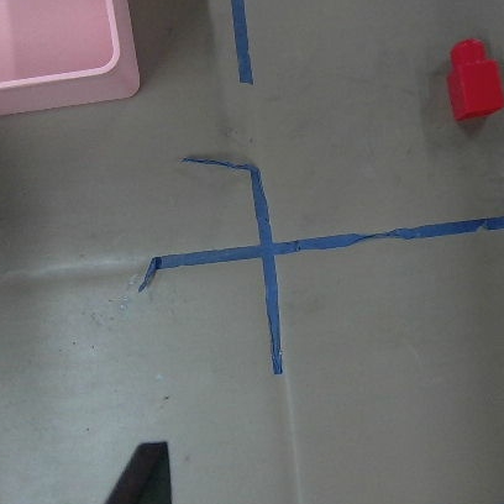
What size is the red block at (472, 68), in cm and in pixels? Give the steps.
True size: about 6.1 cm
Endpoints: (467, 38), (480, 116)
Size in pixels = sqrt((480 - 467)^2 + (116 - 38)^2) = 79 px
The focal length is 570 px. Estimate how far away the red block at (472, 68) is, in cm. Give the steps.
Distance from the camera = focal length * true size / size in pixels = 570 * 6.1 / 79 = 44.0 cm
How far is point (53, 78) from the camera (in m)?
0.353
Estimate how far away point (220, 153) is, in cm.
46.3
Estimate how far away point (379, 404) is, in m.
0.477
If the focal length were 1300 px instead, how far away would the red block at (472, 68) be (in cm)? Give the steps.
Distance from the camera = focal length * true size / size in pixels = 1300 * 6.1 / 79 = 100.4 cm
